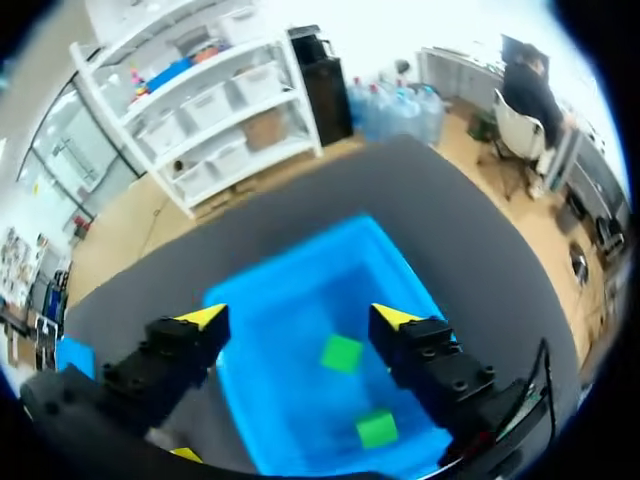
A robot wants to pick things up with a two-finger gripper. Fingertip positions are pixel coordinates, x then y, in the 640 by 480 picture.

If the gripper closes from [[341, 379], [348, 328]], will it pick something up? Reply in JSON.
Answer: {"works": true}

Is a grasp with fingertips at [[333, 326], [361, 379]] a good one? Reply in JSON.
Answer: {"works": true}

